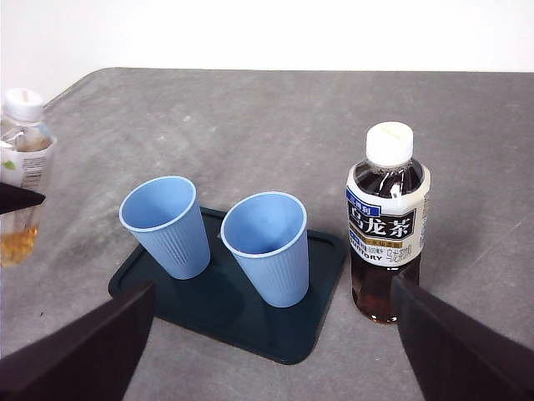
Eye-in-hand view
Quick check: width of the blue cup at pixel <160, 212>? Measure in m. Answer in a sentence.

The width of the blue cup at pixel <160, 212> is 0.074 metres.

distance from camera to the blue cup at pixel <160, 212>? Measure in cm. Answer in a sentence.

The camera is separated from the blue cup at pixel <160, 212> by 44.3 centimetres.

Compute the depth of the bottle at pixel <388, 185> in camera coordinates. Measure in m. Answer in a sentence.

The range from the camera to the bottle at pixel <388, 185> is 0.263 metres.

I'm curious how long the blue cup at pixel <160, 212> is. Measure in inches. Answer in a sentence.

The true length of the blue cup at pixel <160, 212>, not its pixel size, is 4.7 inches.

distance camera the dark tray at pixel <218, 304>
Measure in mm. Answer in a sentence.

Looking through the camera, the dark tray at pixel <218, 304> is about 420 millimetres away.

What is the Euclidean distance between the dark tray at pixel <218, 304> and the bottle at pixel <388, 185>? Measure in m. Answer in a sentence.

The straight-line distance between the dark tray at pixel <218, 304> and the bottle at pixel <388, 185> is 0.247 metres.

